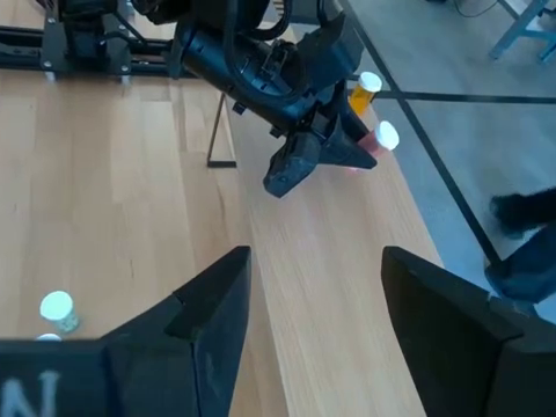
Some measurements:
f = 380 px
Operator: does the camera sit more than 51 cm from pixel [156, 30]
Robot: Yep.
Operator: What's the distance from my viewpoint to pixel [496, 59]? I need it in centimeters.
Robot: Close to 297.6 cm.
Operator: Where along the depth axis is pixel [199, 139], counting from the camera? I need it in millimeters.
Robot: About 585 mm from the camera.
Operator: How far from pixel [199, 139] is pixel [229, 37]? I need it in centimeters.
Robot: About 32.3 cm apart.
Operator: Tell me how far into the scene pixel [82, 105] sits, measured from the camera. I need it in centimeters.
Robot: Depth: 55.8 cm.
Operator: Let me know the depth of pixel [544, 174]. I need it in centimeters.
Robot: About 228.9 cm from the camera.
